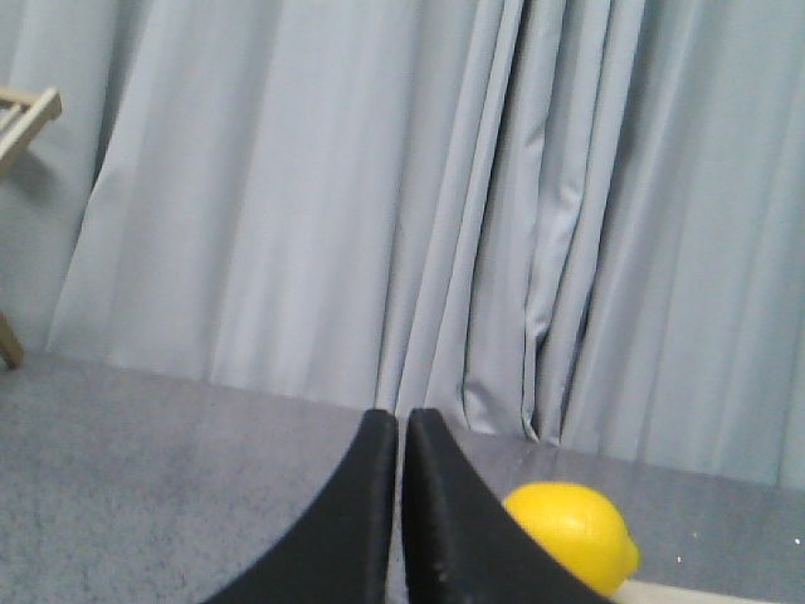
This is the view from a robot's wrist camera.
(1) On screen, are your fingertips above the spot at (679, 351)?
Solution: No.
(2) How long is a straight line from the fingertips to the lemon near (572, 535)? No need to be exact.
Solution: It measures 29 cm.
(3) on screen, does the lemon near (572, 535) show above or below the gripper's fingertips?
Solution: In the image, the lemon near (572, 535) is below the gripper's fingertips.
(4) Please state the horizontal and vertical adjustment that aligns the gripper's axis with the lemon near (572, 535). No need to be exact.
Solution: Move the gripper 10 cm to the right and 20 cm down.
